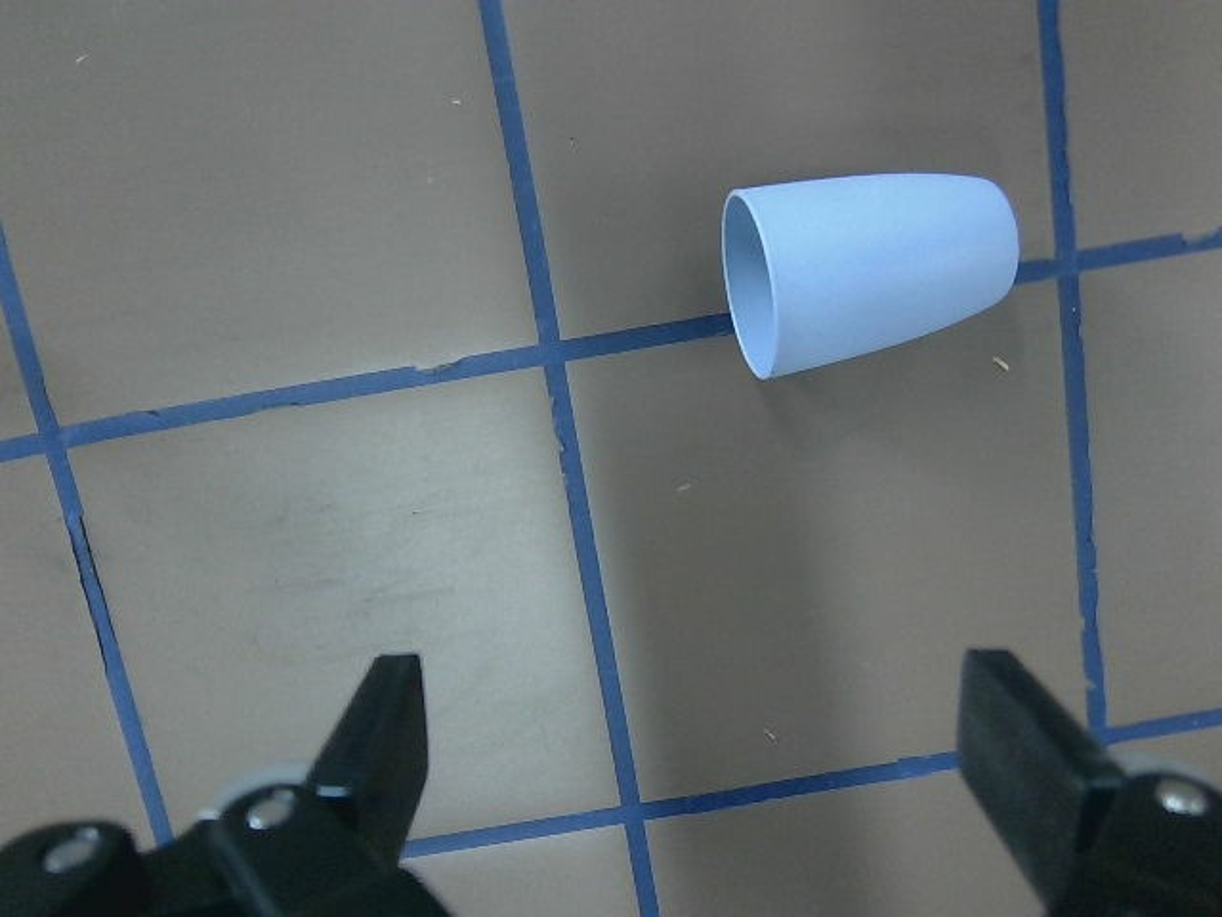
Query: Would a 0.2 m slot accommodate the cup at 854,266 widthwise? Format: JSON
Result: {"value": true}
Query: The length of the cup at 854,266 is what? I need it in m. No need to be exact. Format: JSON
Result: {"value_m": 0.12}
